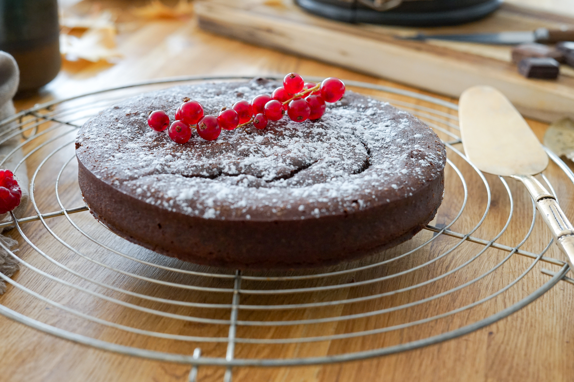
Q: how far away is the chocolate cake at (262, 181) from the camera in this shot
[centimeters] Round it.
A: Roughly 38 cm from the viewpoint.
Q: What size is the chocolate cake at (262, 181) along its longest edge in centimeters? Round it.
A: 18 cm end to end.
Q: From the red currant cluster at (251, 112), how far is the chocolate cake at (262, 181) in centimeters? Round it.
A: Straight line: 6 cm.
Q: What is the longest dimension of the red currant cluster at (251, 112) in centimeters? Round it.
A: Approximately 10 cm.
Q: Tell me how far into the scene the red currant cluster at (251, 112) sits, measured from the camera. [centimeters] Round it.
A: Around 43 cm.
